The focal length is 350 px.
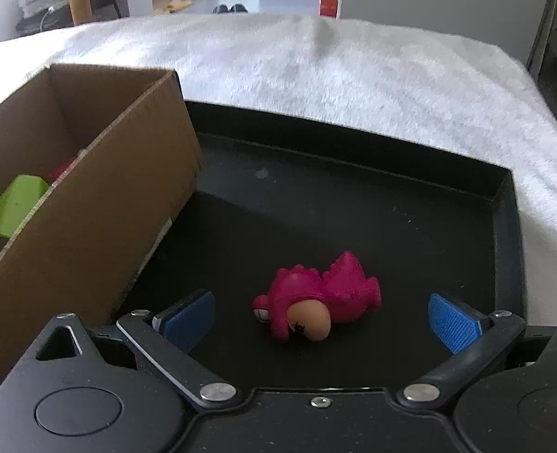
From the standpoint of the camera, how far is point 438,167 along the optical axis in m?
0.240

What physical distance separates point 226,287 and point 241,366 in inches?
2.00

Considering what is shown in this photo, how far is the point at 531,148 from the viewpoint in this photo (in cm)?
28.5

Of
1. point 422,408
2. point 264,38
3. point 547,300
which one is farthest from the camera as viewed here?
point 264,38

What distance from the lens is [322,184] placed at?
0.844 ft

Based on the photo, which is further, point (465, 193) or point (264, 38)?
point (264, 38)

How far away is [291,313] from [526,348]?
113 millimetres

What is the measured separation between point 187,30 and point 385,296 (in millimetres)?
574

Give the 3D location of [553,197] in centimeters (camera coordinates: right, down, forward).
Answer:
(24.8, -2.3, 24.0)

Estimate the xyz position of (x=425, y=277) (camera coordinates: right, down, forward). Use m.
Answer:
(0.092, 0.033, 0.204)

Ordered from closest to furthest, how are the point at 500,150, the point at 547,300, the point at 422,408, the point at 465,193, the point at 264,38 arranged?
1. the point at 422,408
2. the point at 547,300
3. the point at 465,193
4. the point at 500,150
5. the point at 264,38

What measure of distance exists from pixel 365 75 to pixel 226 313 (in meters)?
0.337

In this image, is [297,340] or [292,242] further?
[292,242]

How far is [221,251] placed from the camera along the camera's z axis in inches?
8.80

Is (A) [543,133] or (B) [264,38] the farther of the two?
(B) [264,38]

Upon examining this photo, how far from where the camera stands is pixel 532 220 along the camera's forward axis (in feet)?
0.741

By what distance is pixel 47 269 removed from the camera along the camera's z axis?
0.422 feet

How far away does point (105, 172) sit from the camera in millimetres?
154

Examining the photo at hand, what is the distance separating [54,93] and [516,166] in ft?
1.418

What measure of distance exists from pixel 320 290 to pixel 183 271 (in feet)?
0.303

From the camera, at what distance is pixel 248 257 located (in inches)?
8.68

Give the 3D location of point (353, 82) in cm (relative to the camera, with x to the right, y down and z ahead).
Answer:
(8.7, -17.1, 38.0)

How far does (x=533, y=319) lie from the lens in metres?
0.173
